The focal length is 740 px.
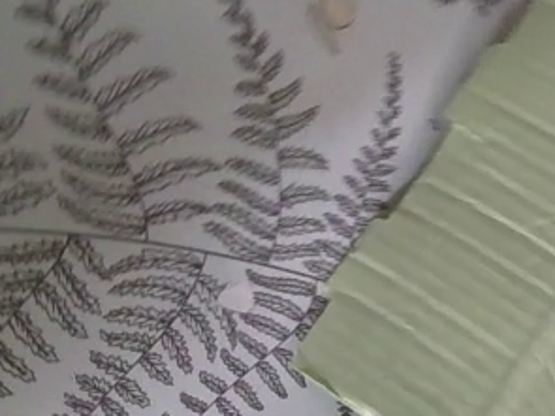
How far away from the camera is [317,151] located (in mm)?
144

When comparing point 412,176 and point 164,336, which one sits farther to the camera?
point 412,176

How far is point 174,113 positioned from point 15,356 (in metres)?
0.048

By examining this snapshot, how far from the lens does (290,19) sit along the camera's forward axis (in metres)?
0.138

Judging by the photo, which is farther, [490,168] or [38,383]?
[490,168]

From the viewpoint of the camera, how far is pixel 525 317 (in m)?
0.139

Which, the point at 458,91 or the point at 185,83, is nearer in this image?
the point at 185,83

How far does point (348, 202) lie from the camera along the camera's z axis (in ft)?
0.490

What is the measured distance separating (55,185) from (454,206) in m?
0.077

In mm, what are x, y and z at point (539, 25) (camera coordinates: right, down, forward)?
(56, -39, 156)

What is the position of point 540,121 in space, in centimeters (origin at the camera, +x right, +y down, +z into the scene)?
(5.4, -1.8, 14.8)

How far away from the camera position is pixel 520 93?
5.97 inches

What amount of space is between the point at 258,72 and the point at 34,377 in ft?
0.214

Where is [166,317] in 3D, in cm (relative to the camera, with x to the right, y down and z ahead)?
(-2.0, 2.0, 13.2)

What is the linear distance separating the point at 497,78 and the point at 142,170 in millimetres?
78

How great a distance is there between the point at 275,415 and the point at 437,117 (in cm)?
7.2

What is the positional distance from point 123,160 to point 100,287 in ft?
0.071

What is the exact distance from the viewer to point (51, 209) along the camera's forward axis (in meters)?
0.121

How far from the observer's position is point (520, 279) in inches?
5.53

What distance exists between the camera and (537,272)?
0.140 metres

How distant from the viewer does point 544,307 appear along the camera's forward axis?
5.46 inches
